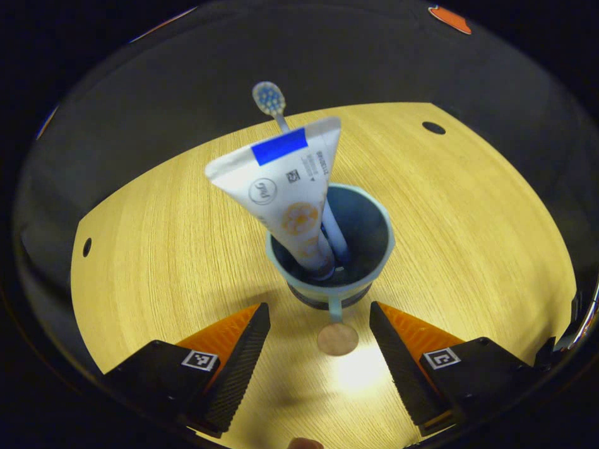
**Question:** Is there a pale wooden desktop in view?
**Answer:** yes

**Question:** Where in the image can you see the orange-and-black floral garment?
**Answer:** I don't see an orange-and-black floral garment.

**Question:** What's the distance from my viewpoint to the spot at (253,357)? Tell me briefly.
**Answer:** In camera coordinates, the spot at (253,357) has a depth of 92 mm.

